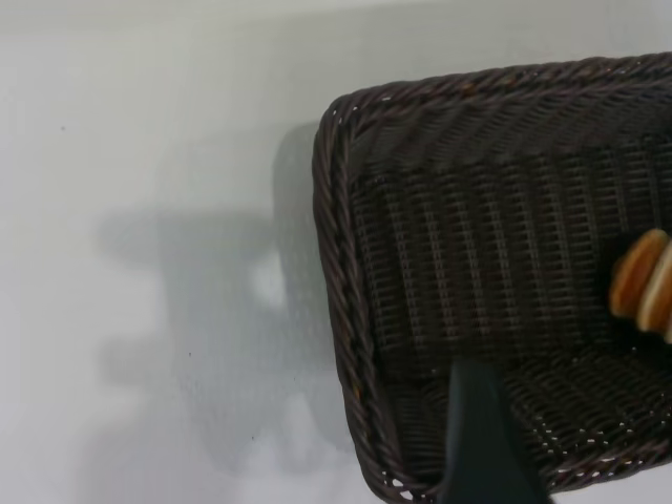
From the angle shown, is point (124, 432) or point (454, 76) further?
point (124, 432)

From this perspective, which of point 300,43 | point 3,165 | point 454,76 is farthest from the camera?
point 300,43

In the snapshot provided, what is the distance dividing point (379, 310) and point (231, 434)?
4.39 inches

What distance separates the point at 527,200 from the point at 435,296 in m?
0.09

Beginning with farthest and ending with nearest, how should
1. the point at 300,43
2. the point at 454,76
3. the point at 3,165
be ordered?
the point at 300,43 > the point at 3,165 > the point at 454,76

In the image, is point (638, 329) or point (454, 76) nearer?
point (454, 76)

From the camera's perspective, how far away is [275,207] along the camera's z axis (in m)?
0.38

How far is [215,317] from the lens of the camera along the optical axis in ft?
1.22

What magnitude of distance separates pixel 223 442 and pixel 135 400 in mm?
55

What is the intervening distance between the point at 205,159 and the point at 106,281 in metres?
0.09

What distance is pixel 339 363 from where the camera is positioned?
0.959ft

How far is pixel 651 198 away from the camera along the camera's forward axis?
0.41 metres

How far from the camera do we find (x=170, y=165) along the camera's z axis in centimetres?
37.0

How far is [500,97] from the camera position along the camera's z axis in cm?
30.7

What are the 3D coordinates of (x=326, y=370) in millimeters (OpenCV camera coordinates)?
(-10, 66, 385)

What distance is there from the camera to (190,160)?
372 mm

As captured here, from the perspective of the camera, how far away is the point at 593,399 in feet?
1.16

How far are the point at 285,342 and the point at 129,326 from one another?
3.47 inches

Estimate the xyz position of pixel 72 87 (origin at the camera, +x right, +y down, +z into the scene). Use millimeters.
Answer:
(-149, -95, 359)

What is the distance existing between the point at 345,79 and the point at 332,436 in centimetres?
21.6

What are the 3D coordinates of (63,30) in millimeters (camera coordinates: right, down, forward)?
(-154, -127, 359)

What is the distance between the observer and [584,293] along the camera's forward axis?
0.40 meters

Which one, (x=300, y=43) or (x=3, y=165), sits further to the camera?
(x=300, y=43)
